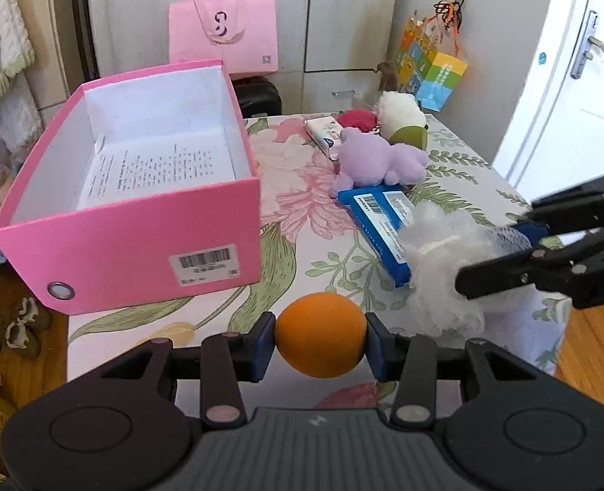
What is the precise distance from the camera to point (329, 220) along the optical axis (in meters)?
0.333

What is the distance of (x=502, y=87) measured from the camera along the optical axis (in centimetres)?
64.6

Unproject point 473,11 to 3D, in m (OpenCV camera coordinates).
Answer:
(0.473, -0.661, 0.639)

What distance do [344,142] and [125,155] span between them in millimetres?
294

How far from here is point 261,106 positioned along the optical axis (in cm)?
86.7

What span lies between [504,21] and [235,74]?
76.1cm

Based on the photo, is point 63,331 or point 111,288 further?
point 63,331

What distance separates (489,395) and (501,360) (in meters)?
0.024

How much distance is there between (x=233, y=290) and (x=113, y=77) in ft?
1.083

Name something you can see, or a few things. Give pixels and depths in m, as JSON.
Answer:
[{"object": "purple plush toy", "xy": [377, 159], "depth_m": 0.340}, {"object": "pink bag", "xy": [226, 33], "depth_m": 0.759}, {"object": "orange foam ball", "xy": [320, 335], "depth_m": 0.124}, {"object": "flowered table", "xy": [304, 220], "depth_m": 0.331}, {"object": "open pink box", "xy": [130, 237], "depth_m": 0.190}, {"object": "puff", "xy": [438, 254], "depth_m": 0.176}]

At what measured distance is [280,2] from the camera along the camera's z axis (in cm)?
82.7

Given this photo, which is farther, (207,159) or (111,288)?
(207,159)

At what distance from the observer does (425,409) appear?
6.1 cm

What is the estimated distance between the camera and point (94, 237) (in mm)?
180

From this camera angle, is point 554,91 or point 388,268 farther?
point 554,91

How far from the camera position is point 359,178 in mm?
344

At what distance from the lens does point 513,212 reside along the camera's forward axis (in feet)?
1.216

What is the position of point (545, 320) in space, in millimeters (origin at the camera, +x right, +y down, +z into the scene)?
(238, 75, 247)
